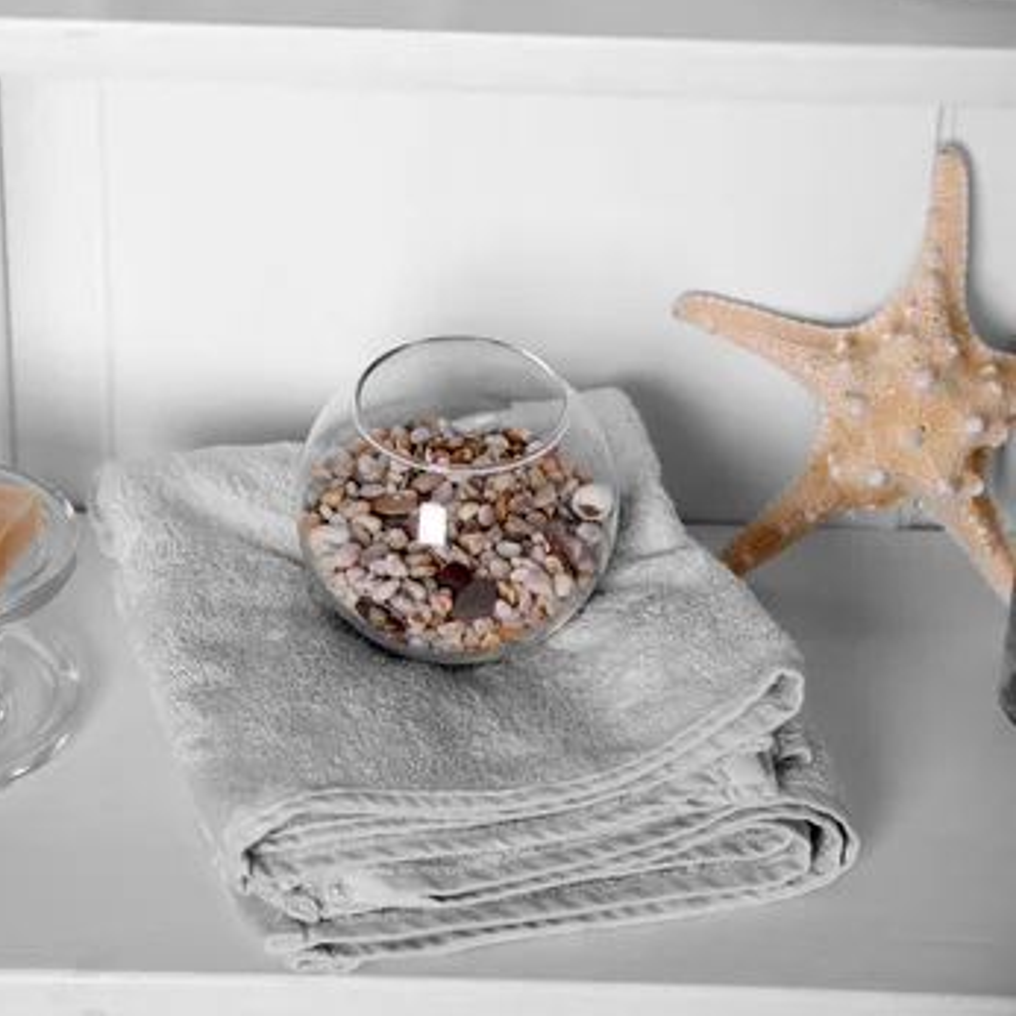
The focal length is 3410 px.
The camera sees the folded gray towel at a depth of 1.23m.
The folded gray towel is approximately 0.21m in width.
